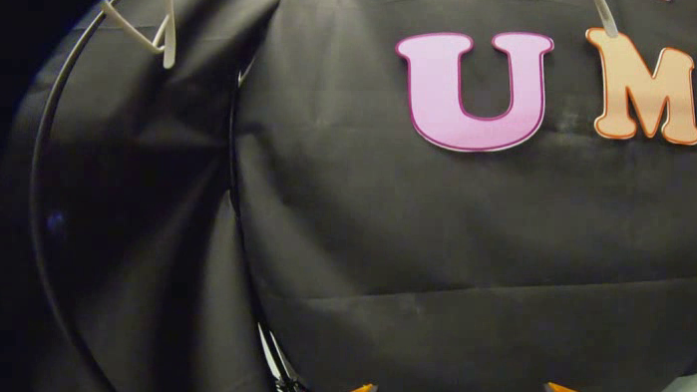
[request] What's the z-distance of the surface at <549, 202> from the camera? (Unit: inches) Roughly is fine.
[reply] 19in.
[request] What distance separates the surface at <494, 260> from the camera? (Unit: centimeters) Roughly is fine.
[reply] 51cm.
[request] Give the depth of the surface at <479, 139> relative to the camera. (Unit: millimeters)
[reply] 518mm.
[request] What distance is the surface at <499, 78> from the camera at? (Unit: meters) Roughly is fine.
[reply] 0.51m.
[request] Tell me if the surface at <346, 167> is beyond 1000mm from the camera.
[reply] Nope.
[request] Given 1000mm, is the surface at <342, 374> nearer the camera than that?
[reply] Yep.
